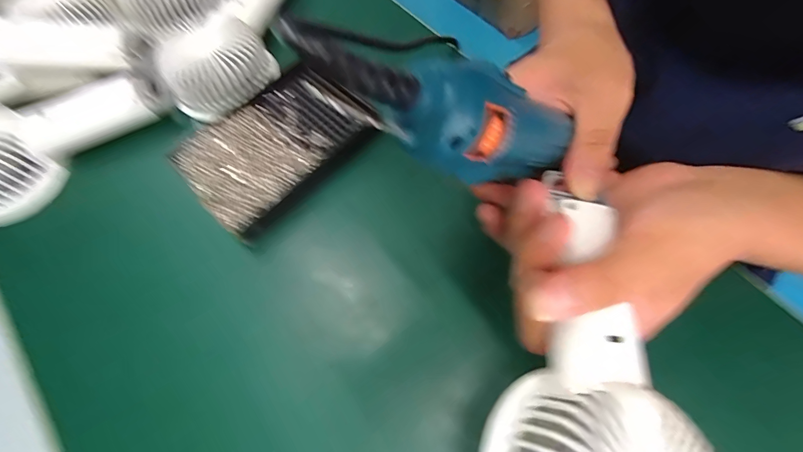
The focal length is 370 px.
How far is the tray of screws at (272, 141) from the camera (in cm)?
28.5
